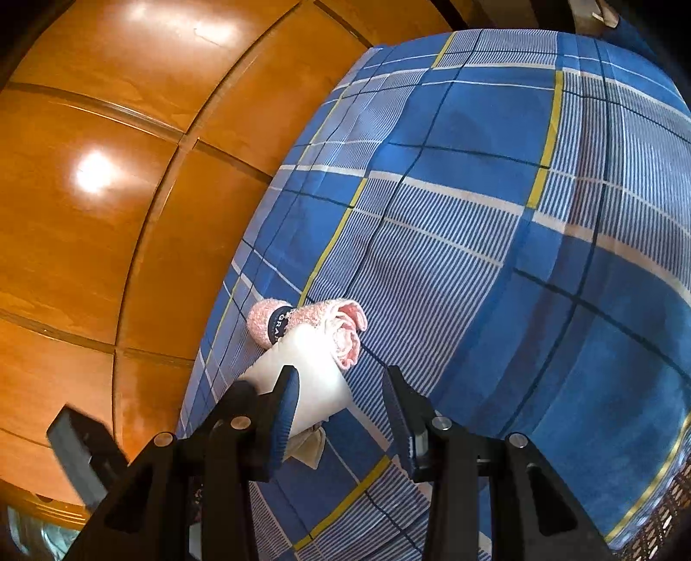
1. Need depth of the spot at pixel (377,326) from the camera.
I'd say 0.190 m.
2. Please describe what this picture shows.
The picture shows a black two-fingered gripper near a white item and a rolled pink cloth on a blue plaid fabric surface, beside a glossy brown panelled surface.
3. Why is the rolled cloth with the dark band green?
It is pink, not green.
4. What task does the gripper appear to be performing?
The gripper appears to be picking up or placing a white item beside a rolled pink cloth on a bed.
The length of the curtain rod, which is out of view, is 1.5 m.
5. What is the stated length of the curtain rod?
1.5 m
